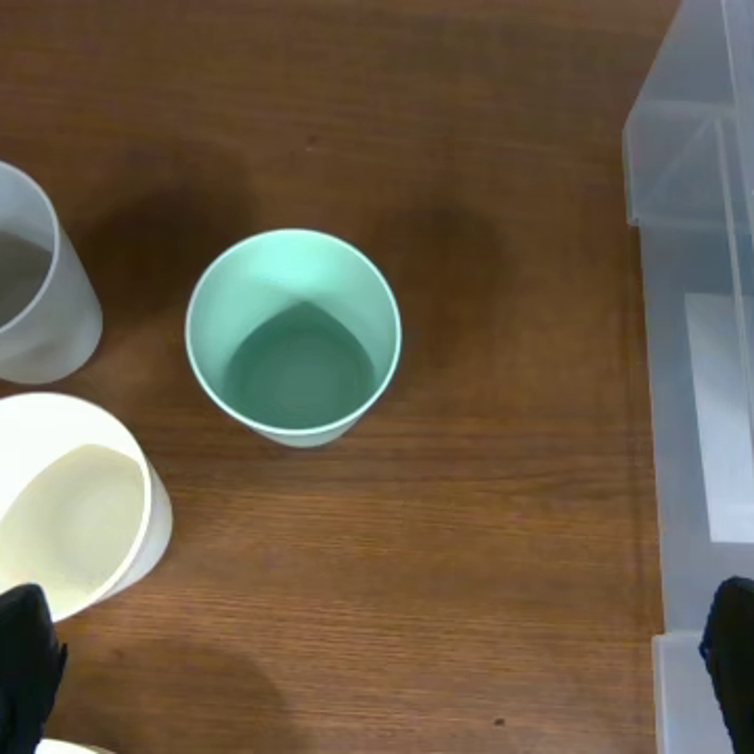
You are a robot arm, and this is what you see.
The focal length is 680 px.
To narrow the gripper's gap from the mint cup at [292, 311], is a move to the left or to the right needed?

left

gripper goes 0.4 meters forward, fingertips short of the mint cup?

no

